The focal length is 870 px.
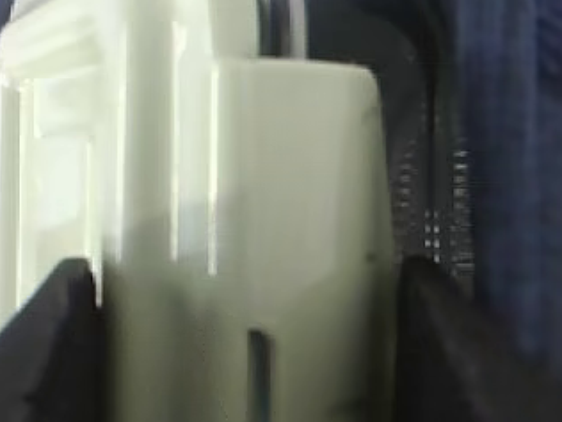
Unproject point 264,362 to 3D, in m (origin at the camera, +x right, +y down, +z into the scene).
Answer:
(-0.002, 0.016, 0.095)

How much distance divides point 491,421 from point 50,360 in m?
0.043

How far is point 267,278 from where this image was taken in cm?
9.6

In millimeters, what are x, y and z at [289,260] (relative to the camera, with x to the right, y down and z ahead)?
(1, 5, 97)

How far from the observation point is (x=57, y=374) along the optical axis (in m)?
0.090

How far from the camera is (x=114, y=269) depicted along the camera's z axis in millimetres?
108

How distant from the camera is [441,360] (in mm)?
92

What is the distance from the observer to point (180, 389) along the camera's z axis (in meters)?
0.101

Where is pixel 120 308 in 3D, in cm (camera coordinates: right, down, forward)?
(-2.0, 1.2, 10.7)

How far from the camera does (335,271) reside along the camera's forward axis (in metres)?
0.100

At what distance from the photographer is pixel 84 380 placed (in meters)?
0.100

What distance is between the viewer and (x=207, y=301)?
0.318 ft

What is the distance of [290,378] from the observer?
97mm
